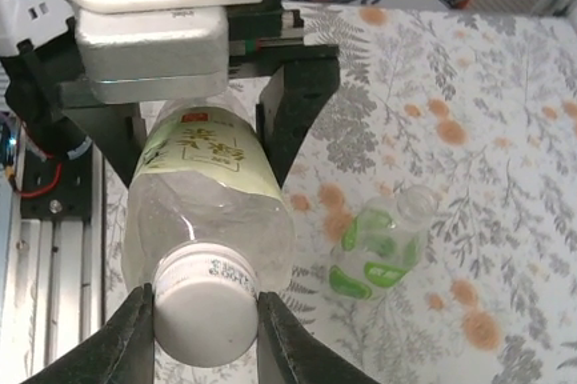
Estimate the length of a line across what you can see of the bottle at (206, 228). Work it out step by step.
Real span ~ 6.1 cm
Opposite edges: (123, 265), (282, 196)
Span in the image = sqrt((282 - 123)**2 + (265 - 196)**2) = 173 px
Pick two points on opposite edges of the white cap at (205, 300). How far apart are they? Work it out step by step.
Real span ~ 3.4 cm
Opposite edges: (205, 243), (205, 366)
Span in the image = 366 - 243 = 123 px
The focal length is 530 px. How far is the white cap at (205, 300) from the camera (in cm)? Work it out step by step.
Distance = focal length * real span / span in the image = 530 * 3.4 / 123 = 14.7 cm
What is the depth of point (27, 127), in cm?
52.2
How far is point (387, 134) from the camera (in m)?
0.647
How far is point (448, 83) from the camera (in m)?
0.705
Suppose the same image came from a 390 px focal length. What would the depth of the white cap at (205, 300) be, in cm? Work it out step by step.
Distance = focal length * real span / span in the image = 390 * 3.4 / 123 = 10.8 cm
